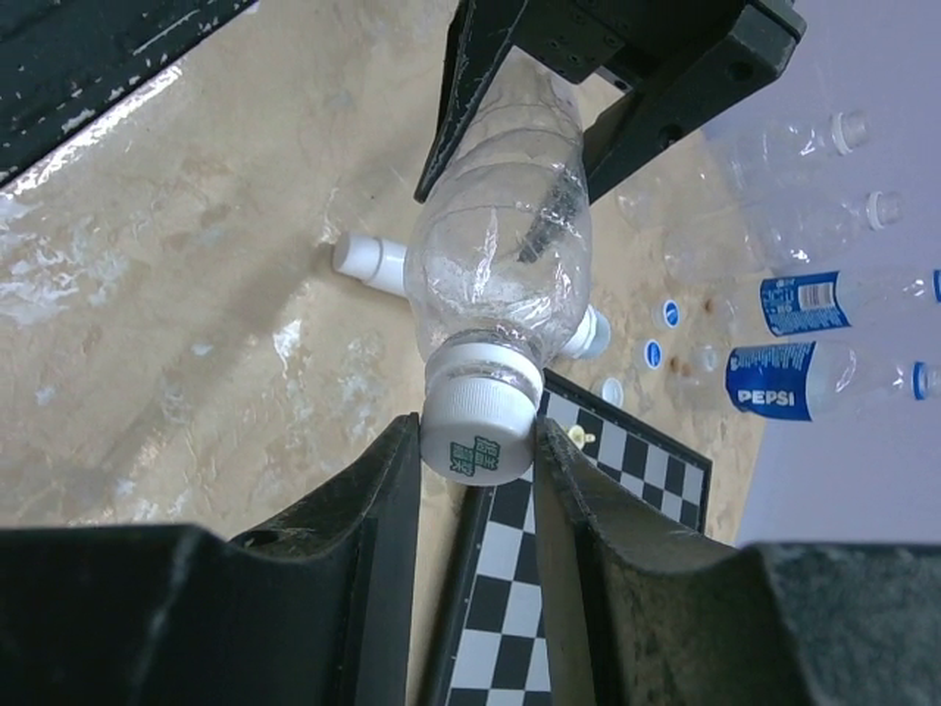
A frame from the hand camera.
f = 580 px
Shooting from very close at one fixed distance, which of the bottle at <497, 258> or the white cap at <478, 441> would need fewer photos stitched together to cover all of it?
Answer:
the white cap
Compared with the bottle at <497, 258>, is the white cap at <478, 441> the object that calls for a narrower grip from the robot hand?
Answer:
yes
